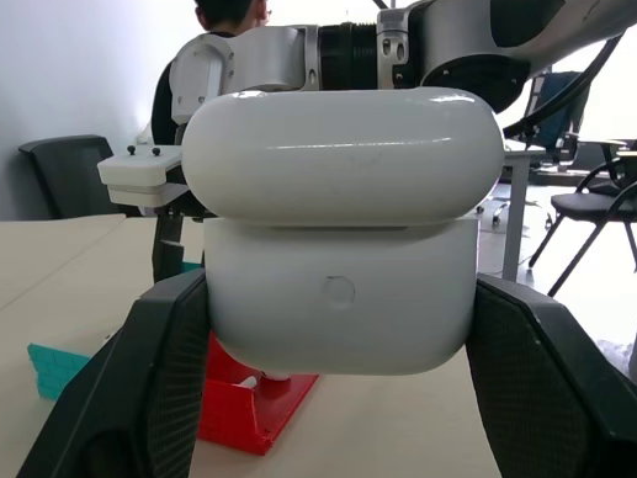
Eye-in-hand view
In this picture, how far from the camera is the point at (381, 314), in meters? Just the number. 0.085
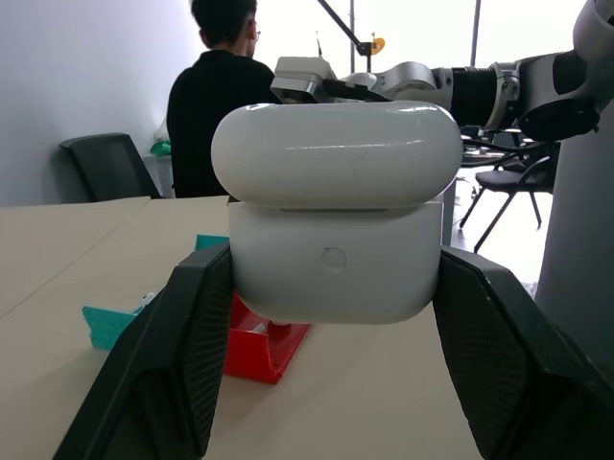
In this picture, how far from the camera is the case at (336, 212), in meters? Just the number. 0.086
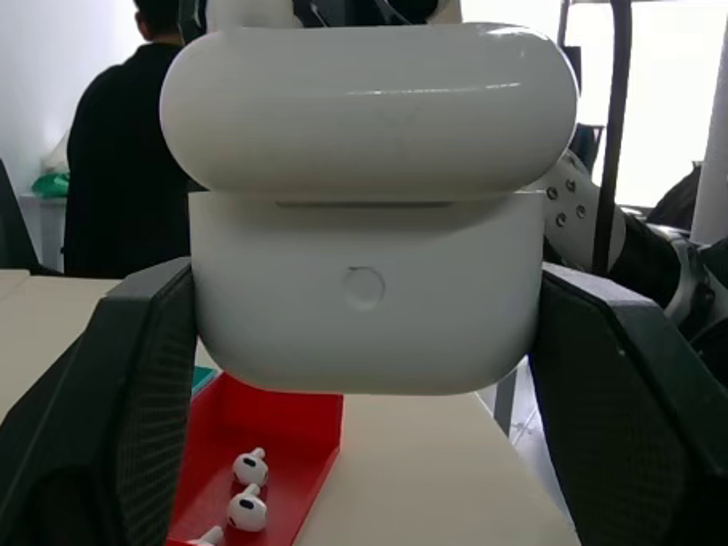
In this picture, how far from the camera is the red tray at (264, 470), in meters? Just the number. 0.314
